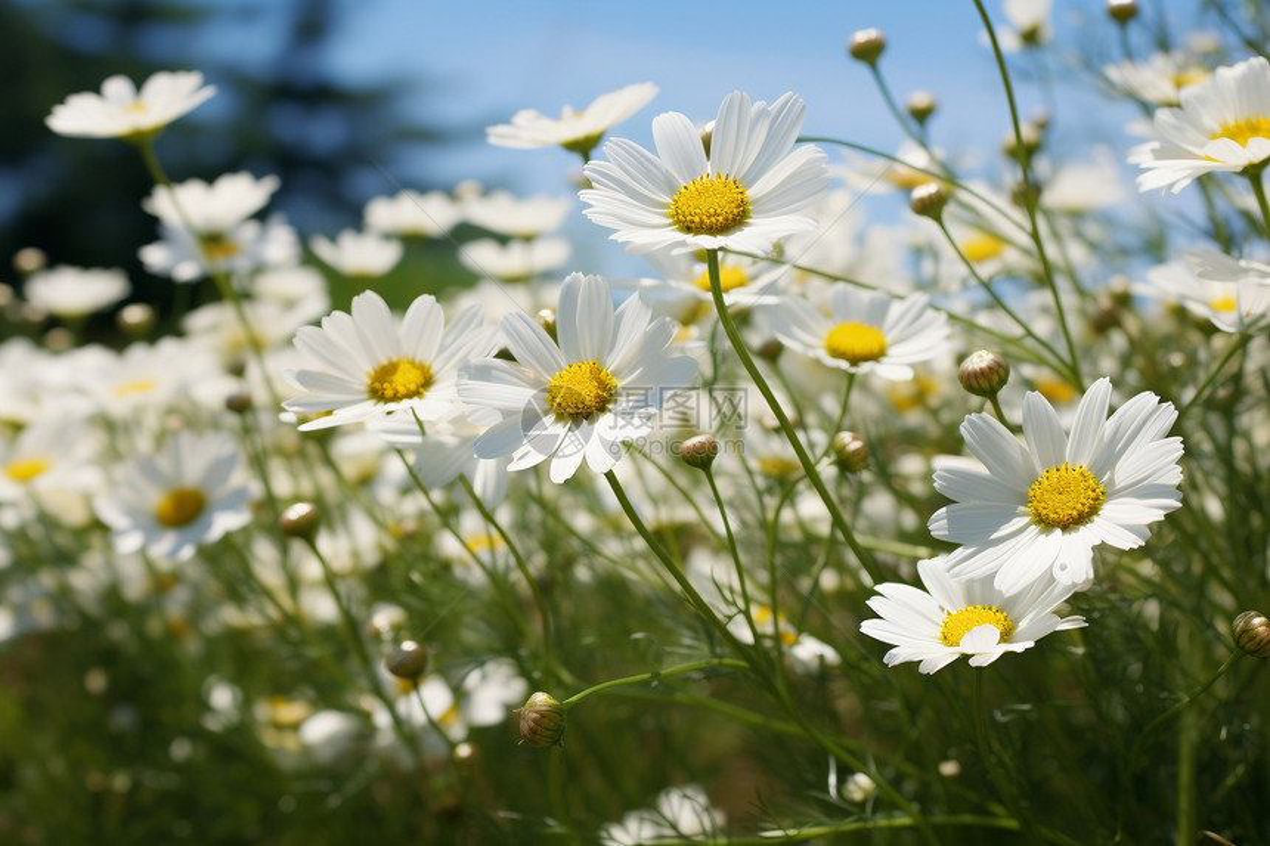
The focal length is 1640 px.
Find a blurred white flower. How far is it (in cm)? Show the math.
Position in the image: (130, 107)
Edge pixels: (47, 124), (214, 87)
Size in the image = √((214 − 47)² + (124 − 87)²) = 171 px
Real size ≈ 5.1 cm
Distance = focal length × real size / size in the image = 1640 × 5.1 / 171 = 48.9 cm
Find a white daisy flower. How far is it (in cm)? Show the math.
Position in the image: (1058, 487)
Edge pixels: (939, 538), (1179, 437)
Size in the image = √((1179 − 939)² + (538 − 437)²) = 260 px
Real size ≈ 4.9 cm
Distance = focal length × real size / size in the image = 1640 × 4.9 / 260 = 30.9 cm
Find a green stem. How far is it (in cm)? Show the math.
Position in the image: (783, 418)
Edge pixels: (706, 253), (874, 580)
Size in the image = √((874 − 706)² + (580 − 253)²) = 368 px
Real size ≈ 6.9 cm
Distance = focal length × real size / size in the image = 1640 × 6.9 / 368 = 30.8 cm
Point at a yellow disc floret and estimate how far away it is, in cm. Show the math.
Position in the image: (711, 205)
Edge pixels: (671, 211), (749, 198)
Size in the image = √((749 − 671)² + (211 − 198)²) = 79 px
Real size ≈ 1.6 cm
Distance = focal length × real size / size in the image = 1640 × 1.6 / 79 = 33.2 cm
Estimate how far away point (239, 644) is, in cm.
63.7
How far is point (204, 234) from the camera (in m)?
0.597
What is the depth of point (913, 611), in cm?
31.4
